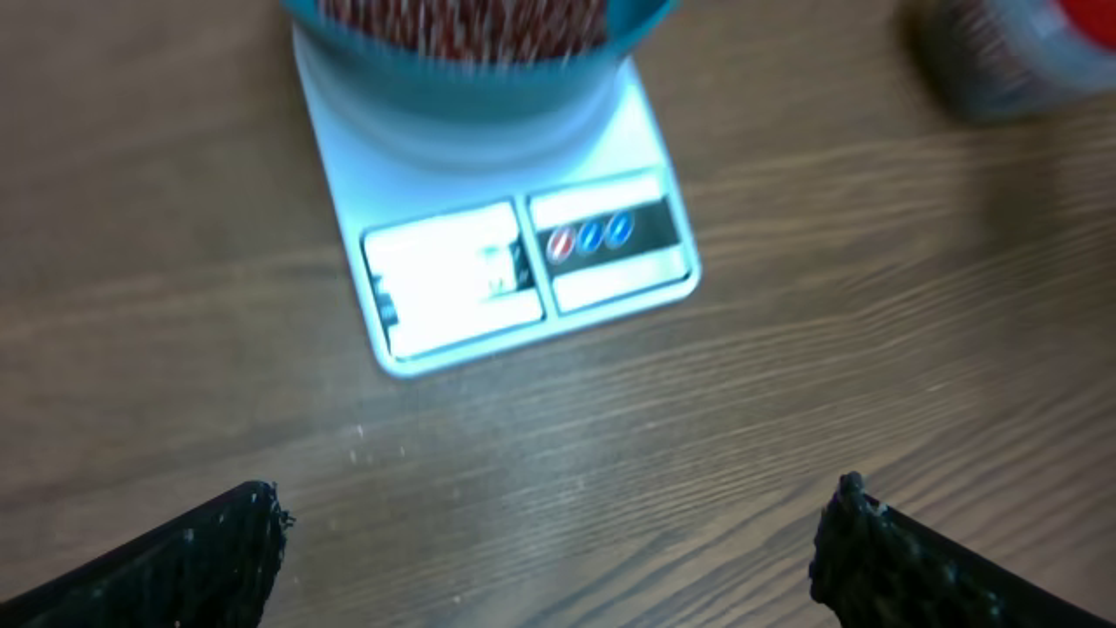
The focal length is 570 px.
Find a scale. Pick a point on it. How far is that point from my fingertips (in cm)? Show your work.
Where the fingertips would meet: at (554, 516), depth ≈ 9.5 cm
Scale: at (517, 234), depth ≈ 25.1 cm
Ahead = object depth - fingertip depth = 25.1 - 9.5 = 15.6 cm
Right of the fingertips ≈ -1.8 cm
Down from the fingertips ≈ -7.0 cm
Total distance = √(ahead² + right² + down²) = √(15.6² + (-1.8)² + (-7.0)²) = 17.2 cm
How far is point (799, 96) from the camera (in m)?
0.323
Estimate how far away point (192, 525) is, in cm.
7.4
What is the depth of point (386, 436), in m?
0.241
